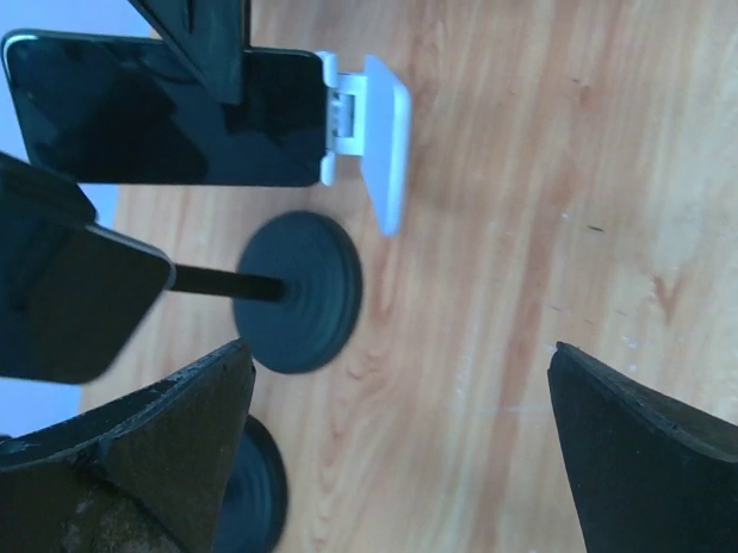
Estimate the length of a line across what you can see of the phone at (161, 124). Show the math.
Physical size ≈ 6.5 cm
Edge pixels: (157, 184), (167, 47)
Size in pixels = √((167 − 157)² + (184 − 47)²) = 137 px
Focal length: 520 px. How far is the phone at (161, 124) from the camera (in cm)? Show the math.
Distance from the camera = focal length × physical size / size in pixels = 520 × 6.5 / 137 = 24.7 cm
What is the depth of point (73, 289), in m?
0.196
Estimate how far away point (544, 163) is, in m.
0.274
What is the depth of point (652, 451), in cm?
8.9
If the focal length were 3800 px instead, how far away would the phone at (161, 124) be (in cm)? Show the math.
Distance from the camera = focal length × physical size / size in pixels = 3800 × 6.5 / 137 = 180.3 cm
